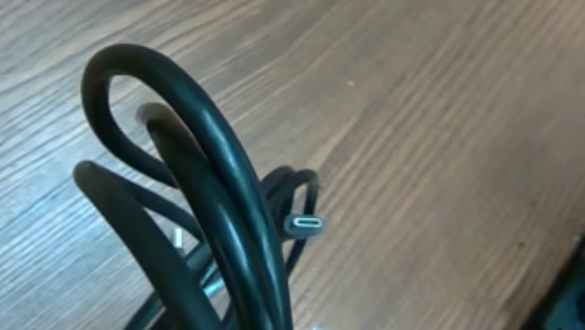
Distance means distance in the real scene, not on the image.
range the spot at (252,203) to the spot at (79,6): 36 cm
the spot at (393,309) depth estimate: 40 cm
depth of the spot at (199,18): 41 cm
the spot at (13,171) depth (from camera): 34 cm
real distance the spot at (199,18) to the spot at (393,309): 25 cm
